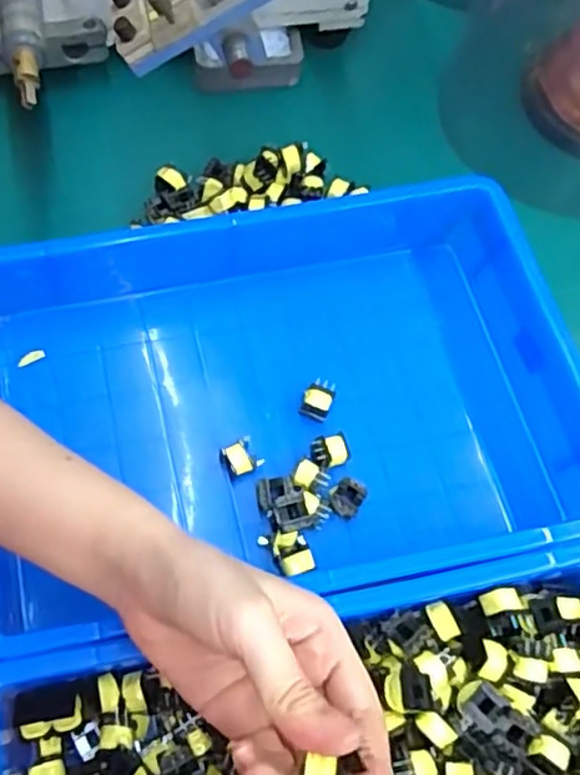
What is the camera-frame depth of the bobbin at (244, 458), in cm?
45.2
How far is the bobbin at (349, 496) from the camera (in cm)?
44.3
